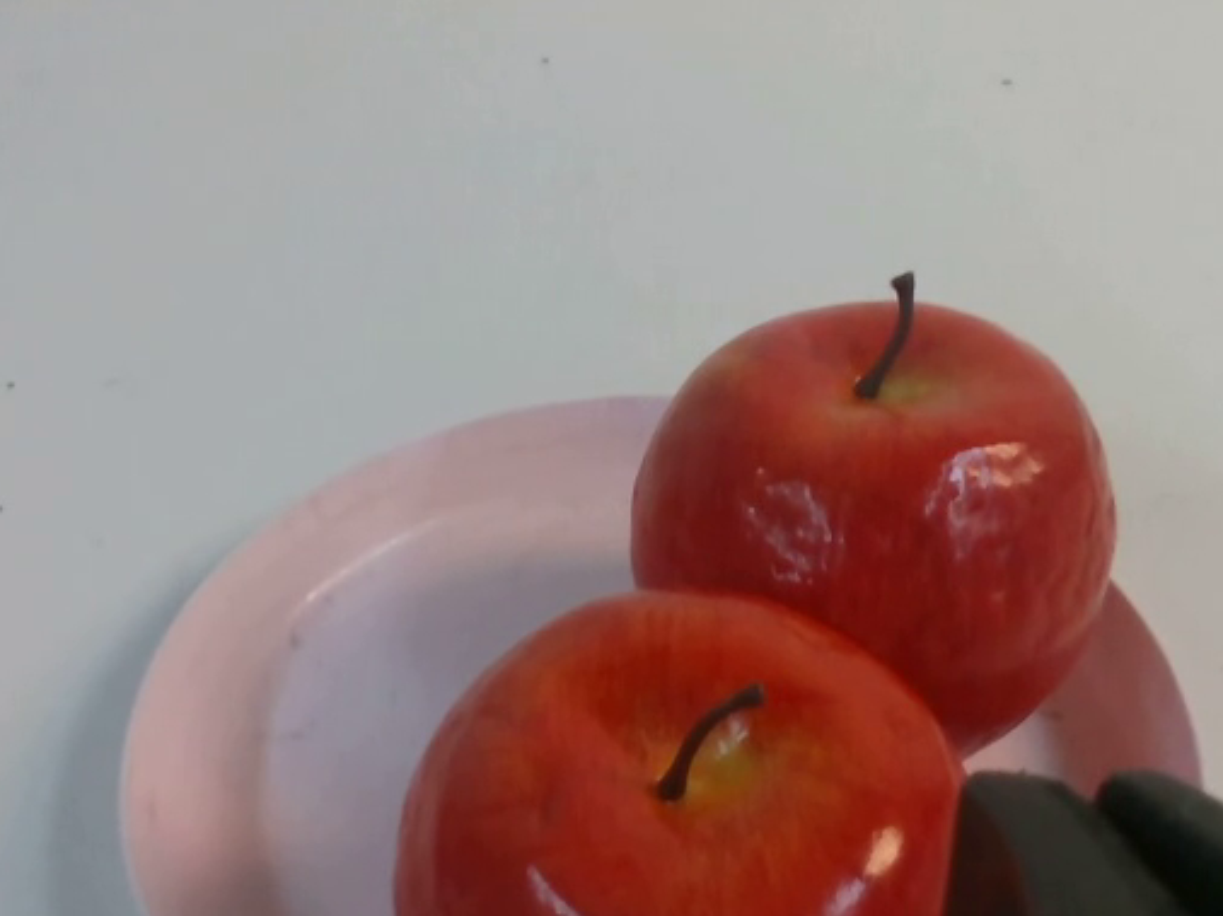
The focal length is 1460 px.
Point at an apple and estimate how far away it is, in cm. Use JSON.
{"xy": [885, 470], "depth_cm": 22.0}
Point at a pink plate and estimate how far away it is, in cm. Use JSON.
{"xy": [305, 675], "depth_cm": 29.5}
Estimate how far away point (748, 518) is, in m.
0.227
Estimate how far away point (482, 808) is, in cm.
17.9
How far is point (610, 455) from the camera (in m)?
0.329
